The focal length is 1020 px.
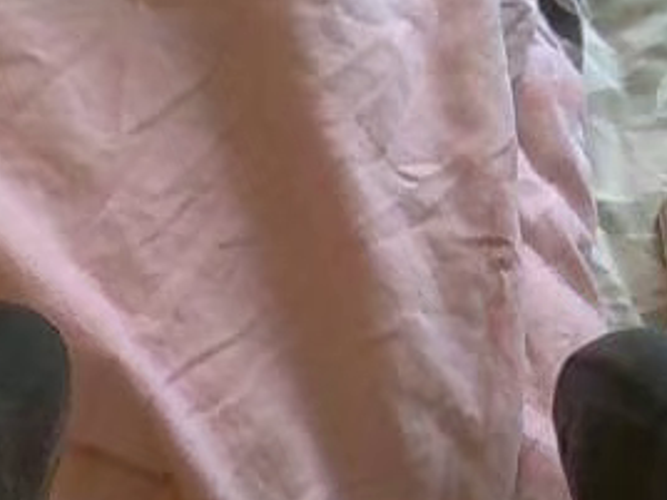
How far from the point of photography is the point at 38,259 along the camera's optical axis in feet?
0.774

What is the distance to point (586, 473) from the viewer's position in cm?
9.8

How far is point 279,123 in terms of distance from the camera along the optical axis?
266 mm

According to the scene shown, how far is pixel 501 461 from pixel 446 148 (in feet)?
0.284

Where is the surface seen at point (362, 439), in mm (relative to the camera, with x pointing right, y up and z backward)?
(7, -48, -249)

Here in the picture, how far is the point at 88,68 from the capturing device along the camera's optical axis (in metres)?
0.267

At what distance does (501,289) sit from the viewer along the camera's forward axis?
27.3 centimetres

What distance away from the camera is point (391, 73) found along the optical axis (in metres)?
0.282

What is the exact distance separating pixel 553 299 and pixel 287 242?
0.273ft

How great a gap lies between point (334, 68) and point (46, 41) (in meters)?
0.078

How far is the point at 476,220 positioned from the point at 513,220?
0.036ft

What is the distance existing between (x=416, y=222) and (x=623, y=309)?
88mm

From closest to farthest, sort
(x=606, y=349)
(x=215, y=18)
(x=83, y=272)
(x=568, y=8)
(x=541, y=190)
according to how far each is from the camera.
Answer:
(x=606, y=349) < (x=83, y=272) < (x=215, y=18) < (x=541, y=190) < (x=568, y=8)

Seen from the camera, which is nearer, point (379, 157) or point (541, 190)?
point (379, 157)

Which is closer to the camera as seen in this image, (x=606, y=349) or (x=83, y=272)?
(x=606, y=349)

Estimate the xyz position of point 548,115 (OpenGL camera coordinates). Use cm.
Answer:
(6.7, 4.1, -32.8)

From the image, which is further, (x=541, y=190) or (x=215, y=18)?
(x=541, y=190)

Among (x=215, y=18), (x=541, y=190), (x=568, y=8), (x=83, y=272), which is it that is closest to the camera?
(x=83, y=272)

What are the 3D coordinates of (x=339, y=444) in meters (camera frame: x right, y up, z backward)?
(0.001, -0.049, -0.248)

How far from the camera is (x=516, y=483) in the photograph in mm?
256

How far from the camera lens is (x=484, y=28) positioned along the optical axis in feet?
1.006

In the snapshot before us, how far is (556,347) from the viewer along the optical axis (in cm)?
28.3

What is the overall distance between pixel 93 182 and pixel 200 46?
5.0 centimetres
